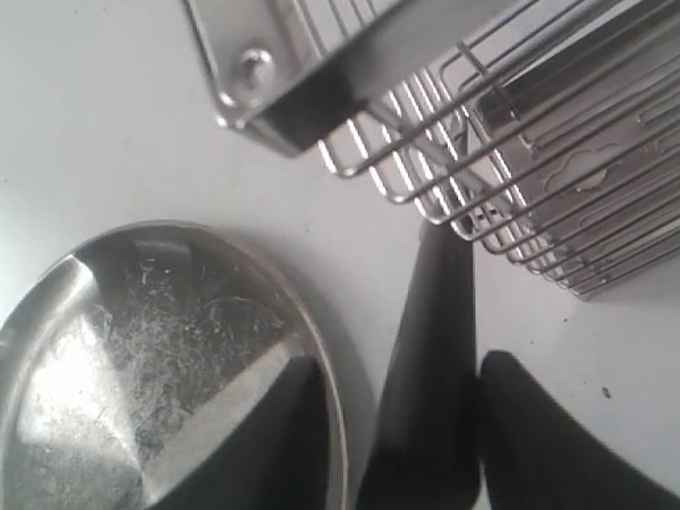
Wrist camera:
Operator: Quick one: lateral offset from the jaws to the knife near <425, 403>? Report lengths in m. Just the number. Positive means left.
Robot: -0.007
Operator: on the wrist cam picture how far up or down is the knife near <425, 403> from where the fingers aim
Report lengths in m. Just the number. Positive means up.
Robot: 0.011
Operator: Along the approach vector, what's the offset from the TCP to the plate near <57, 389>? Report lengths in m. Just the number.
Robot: 0.232
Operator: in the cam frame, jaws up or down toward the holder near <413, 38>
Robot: up
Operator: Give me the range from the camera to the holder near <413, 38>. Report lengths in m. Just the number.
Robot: 0.090
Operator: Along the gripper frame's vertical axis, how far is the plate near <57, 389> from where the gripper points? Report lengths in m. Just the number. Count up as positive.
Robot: -0.133
